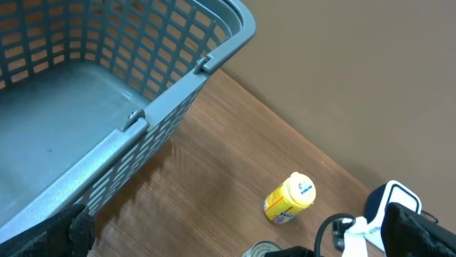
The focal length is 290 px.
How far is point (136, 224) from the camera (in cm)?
42.7
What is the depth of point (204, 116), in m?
0.627
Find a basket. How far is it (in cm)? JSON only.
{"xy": [96, 37], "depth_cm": 50.4}
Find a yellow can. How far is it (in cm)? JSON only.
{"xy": [292, 197], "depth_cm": 47.2}
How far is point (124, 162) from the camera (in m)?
0.297
